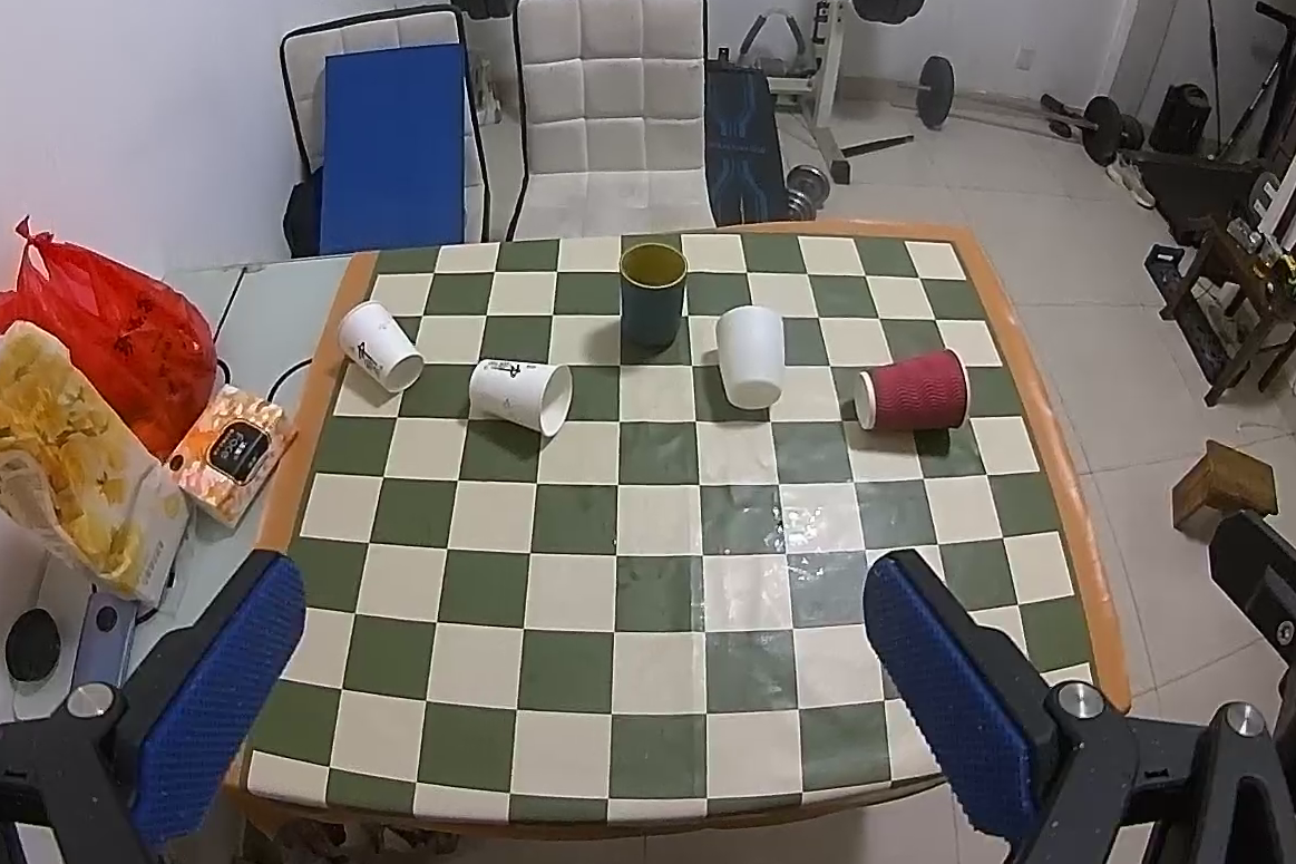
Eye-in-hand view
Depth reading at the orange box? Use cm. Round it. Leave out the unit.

63

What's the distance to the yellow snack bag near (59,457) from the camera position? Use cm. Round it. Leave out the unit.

46

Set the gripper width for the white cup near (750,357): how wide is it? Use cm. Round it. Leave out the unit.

7

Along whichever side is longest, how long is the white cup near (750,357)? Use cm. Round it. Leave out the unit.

11

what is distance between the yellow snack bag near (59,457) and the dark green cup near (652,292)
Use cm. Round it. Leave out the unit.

59

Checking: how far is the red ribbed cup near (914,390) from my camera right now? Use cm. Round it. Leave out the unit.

63

